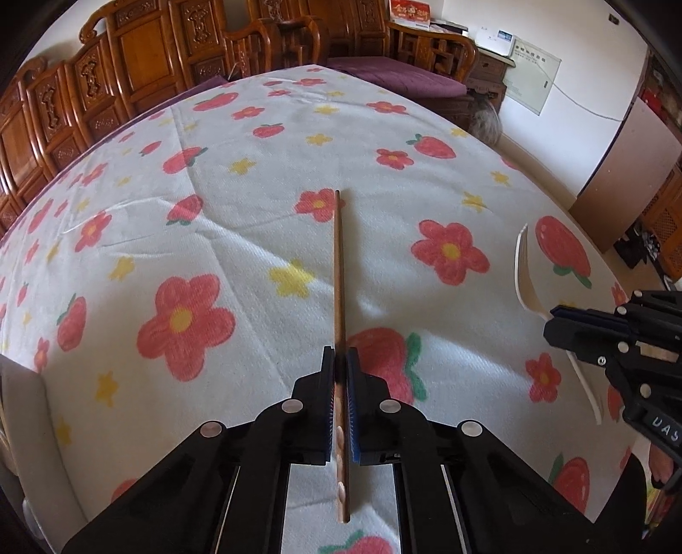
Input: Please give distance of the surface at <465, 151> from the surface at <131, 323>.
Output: 0.346 m
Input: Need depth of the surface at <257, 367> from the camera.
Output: 0.126 m
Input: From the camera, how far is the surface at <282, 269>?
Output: 0.155 m
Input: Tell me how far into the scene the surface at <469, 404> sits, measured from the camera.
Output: 0.119 m
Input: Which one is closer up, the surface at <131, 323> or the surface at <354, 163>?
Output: the surface at <131, 323>
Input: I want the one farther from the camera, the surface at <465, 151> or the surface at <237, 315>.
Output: the surface at <465, 151>
